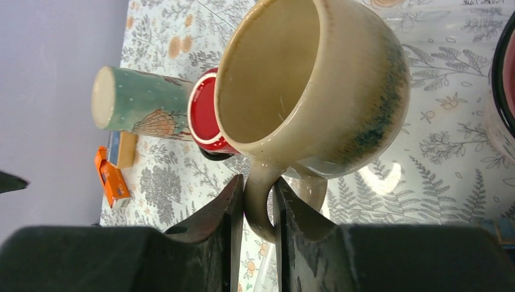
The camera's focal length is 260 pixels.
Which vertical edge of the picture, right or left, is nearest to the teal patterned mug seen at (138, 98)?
left
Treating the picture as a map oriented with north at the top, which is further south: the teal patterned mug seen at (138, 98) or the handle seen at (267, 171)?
the handle
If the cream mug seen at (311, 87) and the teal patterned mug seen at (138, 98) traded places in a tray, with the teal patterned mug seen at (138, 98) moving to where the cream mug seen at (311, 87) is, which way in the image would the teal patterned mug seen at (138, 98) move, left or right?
right
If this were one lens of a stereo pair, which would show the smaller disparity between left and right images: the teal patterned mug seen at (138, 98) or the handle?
the teal patterned mug
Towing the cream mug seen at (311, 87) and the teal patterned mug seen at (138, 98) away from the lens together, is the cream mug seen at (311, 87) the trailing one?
yes
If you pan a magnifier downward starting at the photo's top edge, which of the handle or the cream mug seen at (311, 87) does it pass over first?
the cream mug
